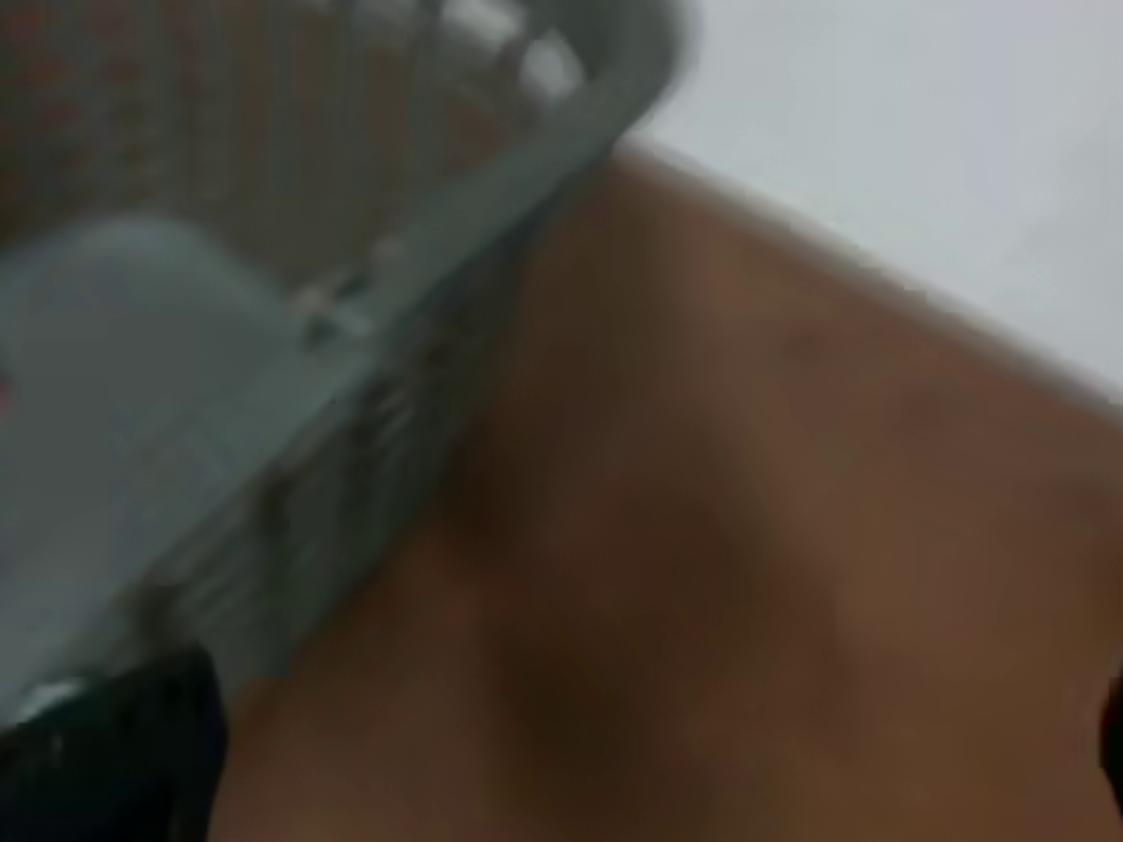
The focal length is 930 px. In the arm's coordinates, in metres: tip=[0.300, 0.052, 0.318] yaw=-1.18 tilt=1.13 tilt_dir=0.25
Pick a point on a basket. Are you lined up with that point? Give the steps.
Basket: pixel (570, 29)
Going straight down, the gripper lands: below the picture
Error right in the picture: about -0.008 m
Error up in the picture: about 0.224 m
Picture right, in the arm's axes = (cos(yaw), sin(yaw)) = (cos(-1.18), sin(-1.18)) = (0.381, -0.925)
Picture up, in the arm's axes = (-sin(yaw), cos(yaw)) = (0.925, 0.381)
Move = error right * picture right + error up * picture up = -0.008 * (0.381, -0.925) + 0.224 * (0.925, 0.381) = (0.204, 0.093) m
Target = tip + move = (0.300, 0.052) + (0.204, 0.093) = (0.504, 0.145) m
Distance to move = sqrt(0.204^2 + 0.093^2) = 0.224 m
Lined up (within 0.02 m)? 0.224 >= 0.02, so no
